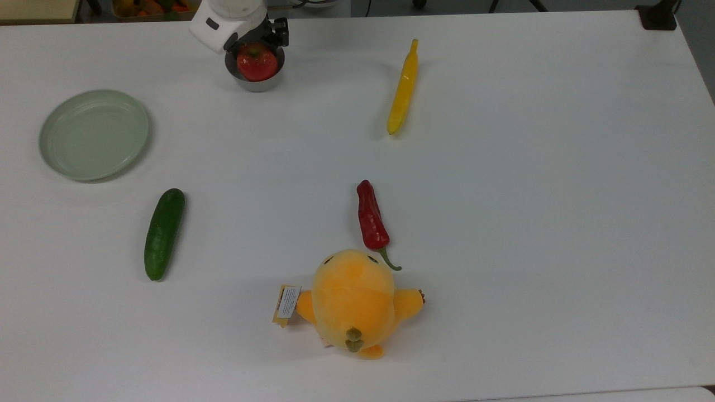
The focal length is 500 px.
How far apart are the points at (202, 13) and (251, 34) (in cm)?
9.0
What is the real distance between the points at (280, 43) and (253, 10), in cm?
18.5
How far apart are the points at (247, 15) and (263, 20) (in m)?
0.071
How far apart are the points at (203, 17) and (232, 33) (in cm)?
4.9
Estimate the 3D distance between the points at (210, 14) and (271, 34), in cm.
18.1
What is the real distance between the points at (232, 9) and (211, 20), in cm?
4.6
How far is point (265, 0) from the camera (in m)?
0.772
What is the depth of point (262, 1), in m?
0.753
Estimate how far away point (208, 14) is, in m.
0.758
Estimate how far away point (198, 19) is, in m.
0.761
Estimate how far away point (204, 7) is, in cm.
75.8
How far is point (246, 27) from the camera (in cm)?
77.7
